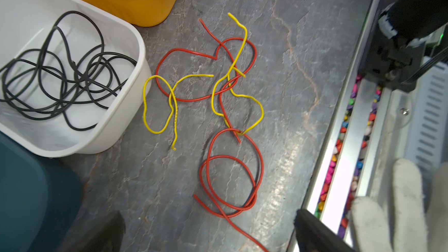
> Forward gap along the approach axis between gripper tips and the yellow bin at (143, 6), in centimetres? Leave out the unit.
22.0
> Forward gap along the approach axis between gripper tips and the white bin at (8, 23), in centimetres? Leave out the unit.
22.8
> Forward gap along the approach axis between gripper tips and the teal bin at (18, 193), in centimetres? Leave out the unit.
10.0
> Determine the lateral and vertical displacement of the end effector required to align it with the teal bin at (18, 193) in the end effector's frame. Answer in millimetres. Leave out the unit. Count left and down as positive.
235, 85
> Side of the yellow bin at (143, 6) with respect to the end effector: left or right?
left
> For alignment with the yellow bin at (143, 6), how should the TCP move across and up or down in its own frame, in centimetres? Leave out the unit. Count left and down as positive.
8.2, -11.5
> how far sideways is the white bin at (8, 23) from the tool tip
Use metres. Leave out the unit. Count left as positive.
0.284
